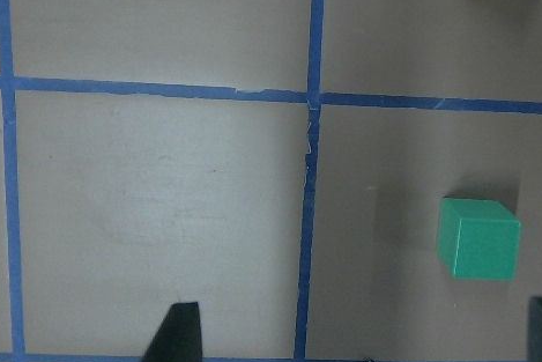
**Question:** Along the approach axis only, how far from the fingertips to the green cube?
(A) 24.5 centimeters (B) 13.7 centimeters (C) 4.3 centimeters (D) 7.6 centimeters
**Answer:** A

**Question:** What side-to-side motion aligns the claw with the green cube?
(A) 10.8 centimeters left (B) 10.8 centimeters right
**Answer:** B

